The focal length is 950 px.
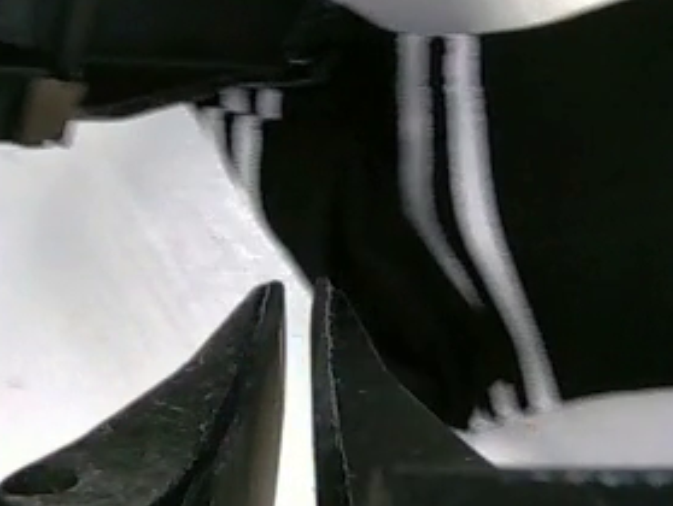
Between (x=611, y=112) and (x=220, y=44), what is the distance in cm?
7.7

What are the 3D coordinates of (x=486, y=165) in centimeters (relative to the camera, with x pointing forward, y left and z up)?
(19.5, -3.1, 1.8)

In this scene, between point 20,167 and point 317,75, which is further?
point 20,167

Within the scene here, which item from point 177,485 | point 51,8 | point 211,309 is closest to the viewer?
point 177,485

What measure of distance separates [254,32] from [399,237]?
2.11 inches

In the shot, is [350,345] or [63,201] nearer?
[350,345]

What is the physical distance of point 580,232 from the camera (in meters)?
0.189

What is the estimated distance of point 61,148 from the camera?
0.759ft

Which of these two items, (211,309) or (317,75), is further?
(211,309)

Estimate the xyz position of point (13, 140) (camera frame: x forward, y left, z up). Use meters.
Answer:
(0.112, 0.039, 0.013)

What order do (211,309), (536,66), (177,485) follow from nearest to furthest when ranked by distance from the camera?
(177,485) → (536,66) → (211,309)

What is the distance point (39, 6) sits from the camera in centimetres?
10.7

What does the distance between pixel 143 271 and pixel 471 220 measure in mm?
80

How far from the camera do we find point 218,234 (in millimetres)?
219

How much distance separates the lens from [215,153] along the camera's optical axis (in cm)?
21.7

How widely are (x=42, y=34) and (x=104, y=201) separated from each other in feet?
0.399

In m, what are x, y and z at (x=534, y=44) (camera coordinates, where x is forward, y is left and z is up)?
(0.190, -0.040, 0.042)

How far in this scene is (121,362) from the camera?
9.08 inches

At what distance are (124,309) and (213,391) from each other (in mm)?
132

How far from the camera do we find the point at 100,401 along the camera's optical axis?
0.233 meters

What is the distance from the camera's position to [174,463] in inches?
3.30

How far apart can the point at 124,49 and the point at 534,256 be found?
9.1 cm

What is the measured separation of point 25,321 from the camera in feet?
0.785
